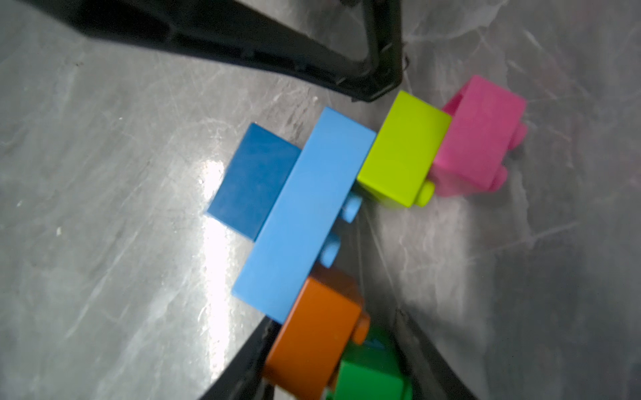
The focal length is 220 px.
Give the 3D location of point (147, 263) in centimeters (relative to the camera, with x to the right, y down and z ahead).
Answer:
(-8.4, 2.9, 10.2)

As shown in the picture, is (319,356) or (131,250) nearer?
(319,356)

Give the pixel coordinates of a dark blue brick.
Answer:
(252, 180)

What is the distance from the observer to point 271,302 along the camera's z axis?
0.222 ft

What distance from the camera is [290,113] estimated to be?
106 mm

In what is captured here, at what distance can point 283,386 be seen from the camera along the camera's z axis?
65mm

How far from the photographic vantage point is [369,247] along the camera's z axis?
0.326 feet

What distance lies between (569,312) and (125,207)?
0.201 m

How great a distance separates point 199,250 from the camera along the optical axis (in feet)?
0.335

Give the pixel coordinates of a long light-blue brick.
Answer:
[304, 207]

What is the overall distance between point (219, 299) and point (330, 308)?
0.061 meters

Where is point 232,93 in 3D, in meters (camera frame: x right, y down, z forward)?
(-0.047, -0.046, 0.108)

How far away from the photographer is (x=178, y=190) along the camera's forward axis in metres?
0.105

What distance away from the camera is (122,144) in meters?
0.108

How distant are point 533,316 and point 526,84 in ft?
0.316

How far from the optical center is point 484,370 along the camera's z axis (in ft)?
0.306

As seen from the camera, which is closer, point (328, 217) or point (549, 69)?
point (328, 217)

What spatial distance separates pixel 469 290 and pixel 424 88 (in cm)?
8.6
